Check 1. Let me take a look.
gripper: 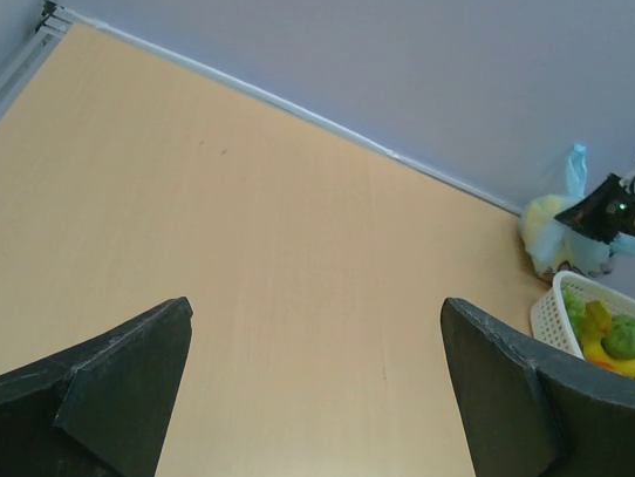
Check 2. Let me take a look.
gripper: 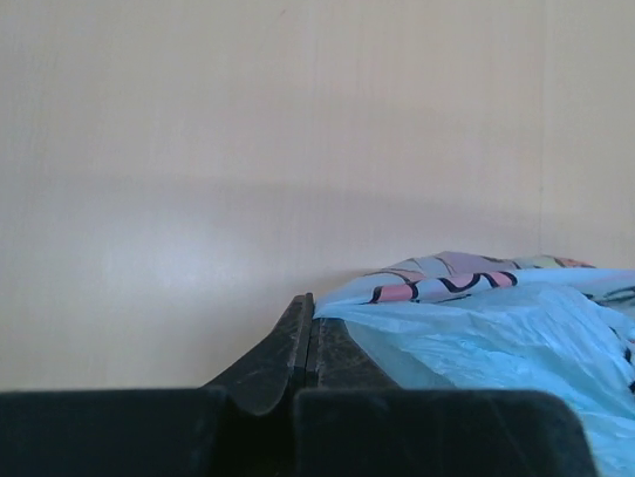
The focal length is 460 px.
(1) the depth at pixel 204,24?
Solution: About 32.9 cm.
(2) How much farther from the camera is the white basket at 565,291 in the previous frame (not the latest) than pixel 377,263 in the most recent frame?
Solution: 44.2 cm.
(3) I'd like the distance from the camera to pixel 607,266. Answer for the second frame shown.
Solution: About 35.7 cm.
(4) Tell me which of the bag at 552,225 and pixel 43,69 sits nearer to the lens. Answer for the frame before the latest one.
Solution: Pixel 43,69.
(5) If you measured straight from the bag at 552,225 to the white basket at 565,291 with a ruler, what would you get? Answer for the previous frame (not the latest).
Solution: About 12.4 cm.
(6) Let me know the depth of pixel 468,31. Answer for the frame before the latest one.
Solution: About 72.3 cm.
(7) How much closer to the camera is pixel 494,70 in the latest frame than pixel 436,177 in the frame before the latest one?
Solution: 55.7 cm.
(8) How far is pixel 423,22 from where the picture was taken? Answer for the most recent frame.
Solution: About 36.3 cm.
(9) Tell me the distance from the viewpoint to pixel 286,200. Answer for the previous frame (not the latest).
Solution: About 66.9 cm.
